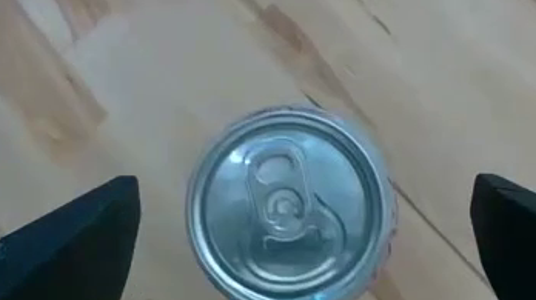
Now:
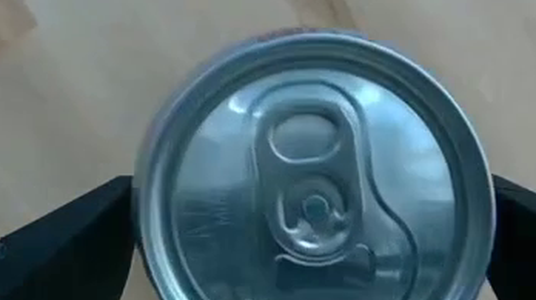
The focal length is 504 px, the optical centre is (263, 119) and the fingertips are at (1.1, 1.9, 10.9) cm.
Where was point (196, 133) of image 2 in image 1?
[215, 175]
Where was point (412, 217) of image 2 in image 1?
[340, 210]
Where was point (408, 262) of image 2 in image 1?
[340, 234]
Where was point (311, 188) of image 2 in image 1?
[281, 196]
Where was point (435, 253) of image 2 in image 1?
[355, 228]
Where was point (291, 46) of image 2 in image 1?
[264, 120]
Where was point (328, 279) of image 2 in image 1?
[295, 247]
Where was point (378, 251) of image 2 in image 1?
[322, 229]
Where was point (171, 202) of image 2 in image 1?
[205, 214]
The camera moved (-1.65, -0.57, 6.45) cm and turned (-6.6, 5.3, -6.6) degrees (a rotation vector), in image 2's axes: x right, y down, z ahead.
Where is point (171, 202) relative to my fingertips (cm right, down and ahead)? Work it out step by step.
Match in image 1: (205, 214)
Lens distortion: small
Corrected for the turn = (205, 214) rotated by (6.6, -5.3, 6.6) degrees = (151, 146)
Shift in y = 146 - 202 = -56 px
Pixels from centre = 146 - 119 = 27 px
Depth = (focal length * move down - pixels from centre * move ahead) / shift = (504 * (-0.57) - 27 * 6.45) / (-56) = (-287.28 - 174.15) / (-56) = -461.43 / (-56) = 8.2 cm
Right of the camera = (x - centre x) * depth / focal length = (171 - 263) * 8.2 / 504 = -1.5 cm
Down from the camera = (y - centre y) * depth / focal length = (202 - 119) * 8.2 / 504 = 1.4 cm
From the fingertips = (right, down, depth) - fingertips = (-1.5, 1.4, 8.2) - (1.1, 1.9, 10.9) = (-2.6, -0.5, -2.7) cm
Between the fingers? maybe
